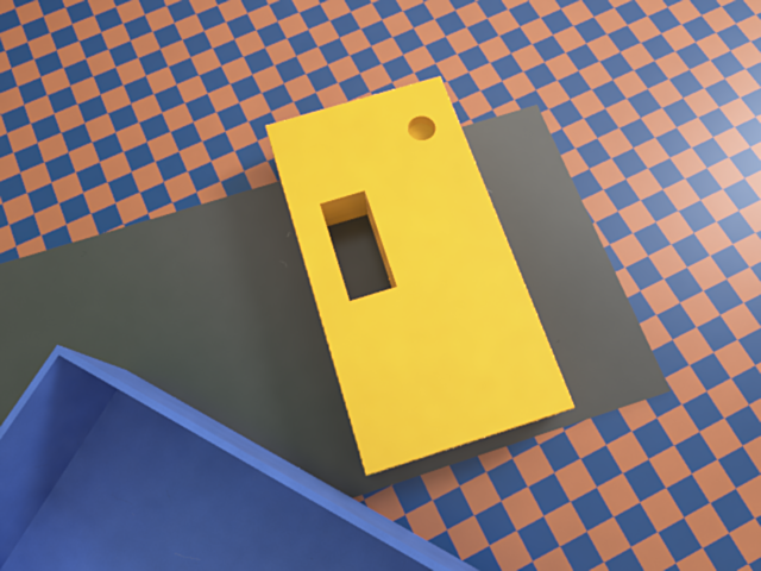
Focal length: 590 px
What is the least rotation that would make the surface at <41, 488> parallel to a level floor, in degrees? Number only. 90
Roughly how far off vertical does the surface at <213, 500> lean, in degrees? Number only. 90
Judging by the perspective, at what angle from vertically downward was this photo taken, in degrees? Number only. 18
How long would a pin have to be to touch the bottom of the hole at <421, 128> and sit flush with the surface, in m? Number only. 0.008
